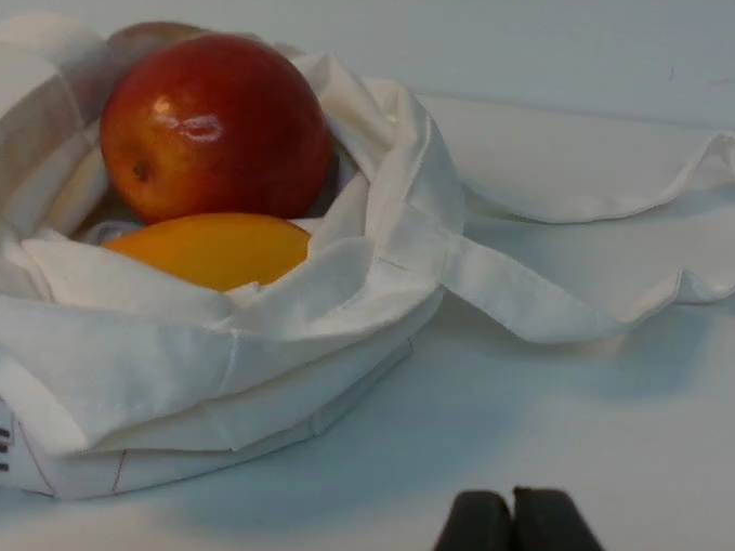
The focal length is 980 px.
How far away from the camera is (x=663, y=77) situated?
22.47 inches

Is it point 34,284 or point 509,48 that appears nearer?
point 34,284

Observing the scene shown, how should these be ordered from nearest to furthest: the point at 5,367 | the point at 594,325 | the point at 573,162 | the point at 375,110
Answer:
the point at 5,367
the point at 594,325
the point at 375,110
the point at 573,162

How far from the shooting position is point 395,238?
0.349m

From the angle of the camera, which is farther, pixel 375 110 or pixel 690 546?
pixel 375 110

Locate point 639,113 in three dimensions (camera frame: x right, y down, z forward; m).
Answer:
(0.165, -0.099, 0.586)

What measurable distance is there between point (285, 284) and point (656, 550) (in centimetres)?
14.8

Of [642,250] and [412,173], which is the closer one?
[412,173]

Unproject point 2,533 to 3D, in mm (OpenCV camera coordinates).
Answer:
(-109, 78, 310)

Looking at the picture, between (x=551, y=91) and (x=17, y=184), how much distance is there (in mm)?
337

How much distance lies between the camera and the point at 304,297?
32.6 centimetres

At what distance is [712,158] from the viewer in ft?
1.666

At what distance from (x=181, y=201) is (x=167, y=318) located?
8.1 cm

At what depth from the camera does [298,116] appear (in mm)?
382

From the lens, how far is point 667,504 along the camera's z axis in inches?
12.74

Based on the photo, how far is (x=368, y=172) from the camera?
38.7cm

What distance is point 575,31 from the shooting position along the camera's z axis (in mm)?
565

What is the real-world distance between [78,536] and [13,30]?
186 millimetres

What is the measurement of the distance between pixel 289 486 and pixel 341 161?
0.141m

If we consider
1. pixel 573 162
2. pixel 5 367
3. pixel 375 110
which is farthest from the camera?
pixel 573 162

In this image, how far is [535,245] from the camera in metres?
0.465

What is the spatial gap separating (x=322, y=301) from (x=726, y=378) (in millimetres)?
170

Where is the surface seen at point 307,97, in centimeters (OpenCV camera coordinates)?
(-2.3, -6.9, 39.2)
